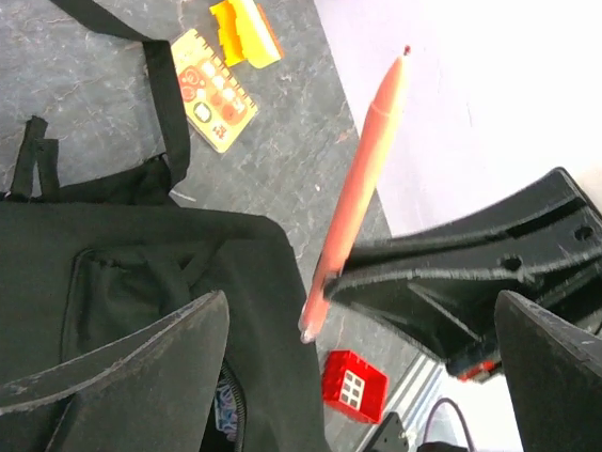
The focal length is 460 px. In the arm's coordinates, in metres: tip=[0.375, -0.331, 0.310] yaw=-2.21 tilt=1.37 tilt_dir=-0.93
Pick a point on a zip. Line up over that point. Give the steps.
Zip: pixel (241, 418)
Spot straight below the gripper: (5, 355)
Offset right in the picture: about 0.079 m
Offset up in the picture: about -0.040 m
Picture right, in the arm's axes = (cos(yaw), sin(yaw)) = (cos(-2.21), sin(-2.21)) = (-0.597, -0.803)
Picture up, in the arm's axes = (-sin(yaw), cos(yaw)) = (0.803, -0.597)
Move = offset right * picture right + offset up * picture up = 0.079 * (-0.597, -0.803) + (-0.040) * (0.803, -0.597) = (-0.079, -0.040) m
New position = tip + move = (0.375, -0.331) + (-0.079, -0.040) = (0.296, -0.371) m
Length of the move = sqrt((-0.079)^2 + (-0.040)^2) = 0.089 m
Lined up already (within 0.02 m)? 0.089 >= 0.02, so no
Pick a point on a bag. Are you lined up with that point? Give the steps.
Bag: pixel (100, 296)
Spot straight below the gripper: (5, 355)
Offset right in the picture: about 0.001 m
Offset up in the picture: about 0.026 m
Picture right, in the arm's axes = (cos(yaw), sin(yaw)) = (cos(-2.21), sin(-2.21)) = (-0.597, -0.803)
Picture up, in the arm's axes = (-sin(yaw), cos(yaw)) = (0.803, -0.597)
Move = offset right * picture right + offset up * picture up = 0.001 * (-0.597, -0.803) + 0.026 * (0.803, -0.597) = (0.020, -0.016) m
New position = tip + move = (0.375, -0.331) + (0.020, -0.016) = (0.395, -0.347) m
Length of the move = sqrt(0.020^2 + (-0.016)^2) = 0.026 m
Lined up (within 0.02 m)? 0.026 >= 0.02, so no
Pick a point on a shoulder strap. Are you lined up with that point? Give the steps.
Shoulder strap: pixel (94, 17)
Spot straight below the gripper: (5, 355)
Offset right in the picture: about -0.001 m
Offset up in the picture: about 0.283 m
Picture right, in the arm's axes = (cos(yaw), sin(yaw)) = (cos(-2.21), sin(-2.21)) = (-0.597, -0.803)
Picture up, in the arm's axes = (-sin(yaw), cos(yaw)) = (0.803, -0.597)
Move = offset right * picture right + offset up * picture up = -0.001 * (-0.597, -0.803) + 0.283 * (0.803, -0.597) = (0.228, -0.168) m
New position = tip + move = (0.375, -0.331) + (0.228, -0.168) = (0.603, -0.499) m
Length of the move = sqrt(0.228^2 + (-0.168)^2) = 0.283 m
Lined up (within 0.02 m)? 0.283 >= 0.02, so no
